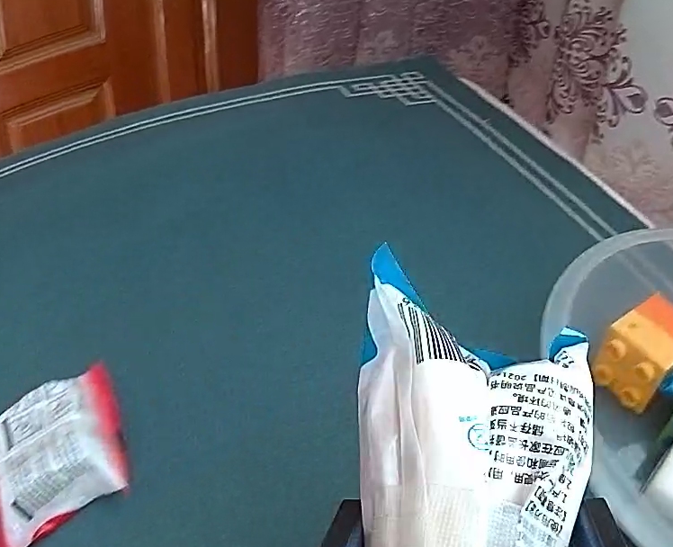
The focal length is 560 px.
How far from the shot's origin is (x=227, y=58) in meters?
0.816

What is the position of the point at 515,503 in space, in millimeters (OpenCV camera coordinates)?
(32, 42, 90)

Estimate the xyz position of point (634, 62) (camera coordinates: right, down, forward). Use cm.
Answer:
(18.7, -15.1, 31.5)

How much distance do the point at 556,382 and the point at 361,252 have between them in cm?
20.0

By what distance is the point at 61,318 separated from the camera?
0.896ft

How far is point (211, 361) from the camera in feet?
0.806

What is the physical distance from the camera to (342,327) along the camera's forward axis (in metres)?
0.258

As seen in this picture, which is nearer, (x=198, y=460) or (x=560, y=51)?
(x=198, y=460)

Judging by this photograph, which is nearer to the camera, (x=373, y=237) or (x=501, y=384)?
(x=501, y=384)

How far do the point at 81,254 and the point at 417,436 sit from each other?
0.912ft

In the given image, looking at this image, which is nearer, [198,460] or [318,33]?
[198,460]

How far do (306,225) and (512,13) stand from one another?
34.8 cm

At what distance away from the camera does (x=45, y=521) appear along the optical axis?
179 mm

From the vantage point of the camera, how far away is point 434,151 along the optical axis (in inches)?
15.38

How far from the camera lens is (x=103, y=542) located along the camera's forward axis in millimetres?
179

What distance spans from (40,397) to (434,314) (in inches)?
7.21

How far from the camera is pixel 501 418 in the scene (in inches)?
3.97

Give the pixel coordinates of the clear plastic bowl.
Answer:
(569, 295)
